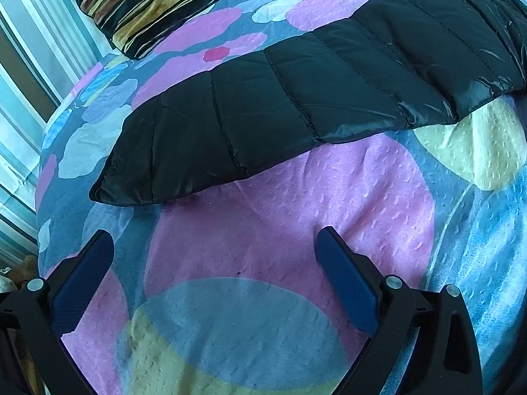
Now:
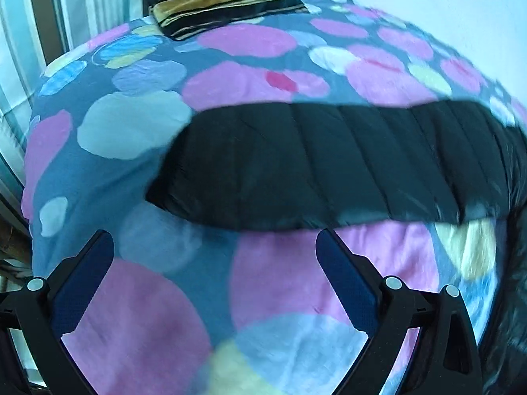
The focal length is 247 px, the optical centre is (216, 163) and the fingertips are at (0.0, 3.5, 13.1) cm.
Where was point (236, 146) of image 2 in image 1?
[154, 128]
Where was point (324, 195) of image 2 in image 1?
[229, 142]
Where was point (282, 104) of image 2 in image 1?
[202, 73]
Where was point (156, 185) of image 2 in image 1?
[95, 185]
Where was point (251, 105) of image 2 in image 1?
[172, 87]
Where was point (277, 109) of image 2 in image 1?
[193, 81]
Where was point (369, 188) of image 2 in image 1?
[288, 117]
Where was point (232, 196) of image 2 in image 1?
[148, 173]
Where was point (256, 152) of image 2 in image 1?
[170, 126]
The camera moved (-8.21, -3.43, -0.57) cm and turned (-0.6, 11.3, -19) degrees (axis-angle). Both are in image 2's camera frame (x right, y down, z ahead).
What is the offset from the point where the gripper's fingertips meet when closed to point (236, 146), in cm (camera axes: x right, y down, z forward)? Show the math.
Match in image 1: (154, 128)
Lens distortion: small
Without the rotation = (154, 128) rotated by (0.6, -11.3, 19) degrees = (116, 95)
Shift in x = 116 - 236 = -120 px
Pixels from centre = 116 - 216 = -100 px
Depth = (focal length · move right - pixels from centre · move ahead) / shift = (247 · (-8.21) - (-100) · (-0.57)) / (-120) = (-2027.87 - 57) / (-120) = -2084.87 / (-120) = 17.4 cm
Right of the camera = (x - centre x) · depth / focal length = (236 - 216) · 17.4 / 247 = 1.4 cm
Down from the camera = (y - centre y) · depth / focal length = (146 - 163) · 17.4 / 247 = -1.2 cm
From the fingertips = (right, down, depth) - fingertips = (1.4, -1.2, 17.4) - (0.0, 3.5, 13.1) = (1.4, -4.7, 4.3) cm
Between the fingers? no
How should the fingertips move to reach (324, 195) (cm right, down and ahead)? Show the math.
Match in image 1: (229, 142)
Lens distortion: small
Without the rotation = (229, 142) rotated by (0.6, -11.3, 19) degrees = (188, 137)
Shift in x = 188 - 324 = -136 px
Pixels from centre = 188 - 216 = -28 px
Depth = (focal length · move right - pixels from centre · move ahead) / shift = (247 · (-8.21) - (-28) · (-0.57)) / (-136) = (-2027.87 - 15.96) / (-136) = -2043.83 / (-136) = 15.0 cm
Right of the camera ≈ 7.2 cm
Down from the camera ≈ 2.1 cm
From the fingertips = (right, down, depth) - fingertips = (7.2, 2.1, 15.0) - (0.0, 3.5, 13.1) = (7.2, -1.4, 1.9) cm
Between the fingers? no
